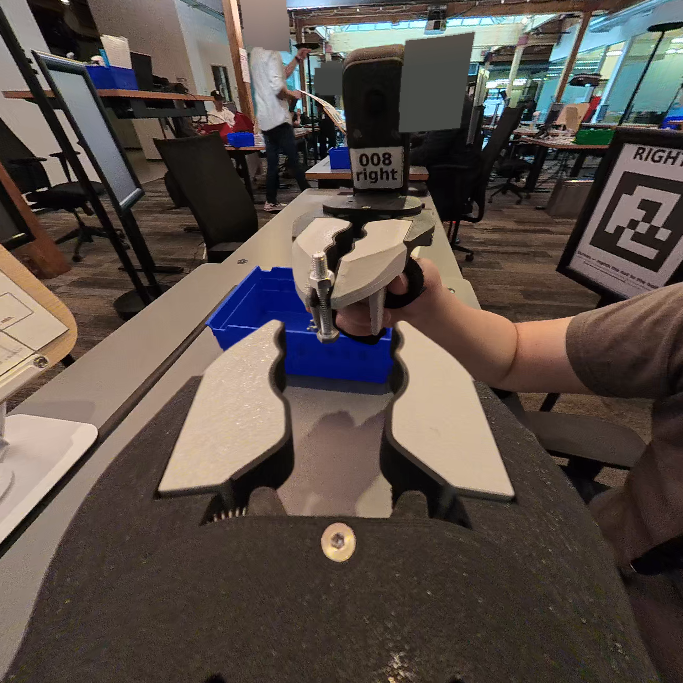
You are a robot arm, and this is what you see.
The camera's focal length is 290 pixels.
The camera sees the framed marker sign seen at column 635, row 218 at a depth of 57cm.
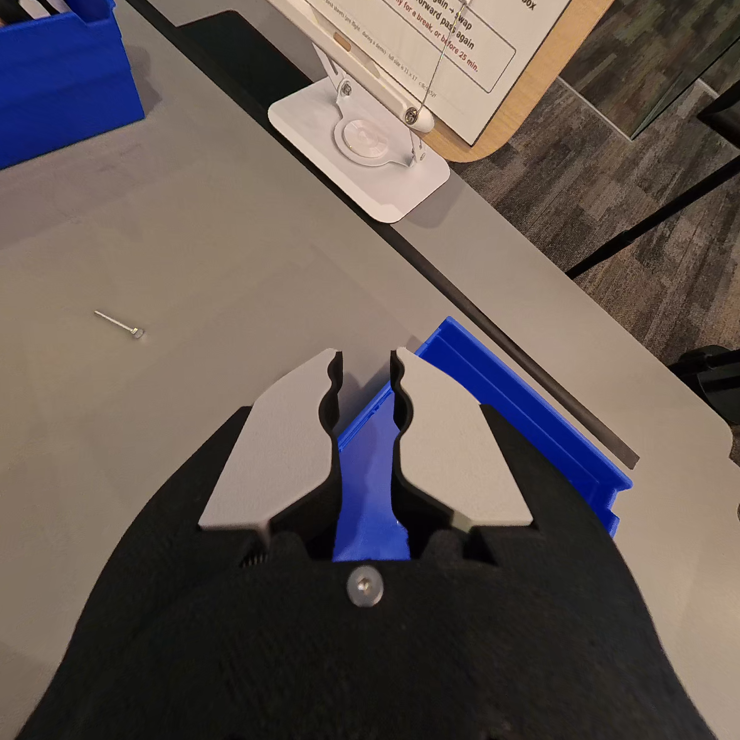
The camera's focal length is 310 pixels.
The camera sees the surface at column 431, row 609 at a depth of 5cm.
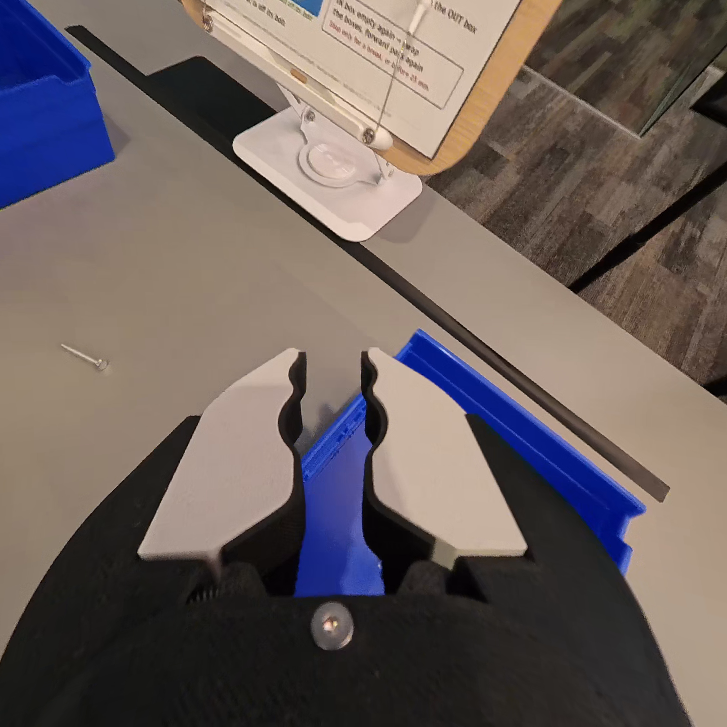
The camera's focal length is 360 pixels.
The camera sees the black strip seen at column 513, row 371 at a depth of 43cm.
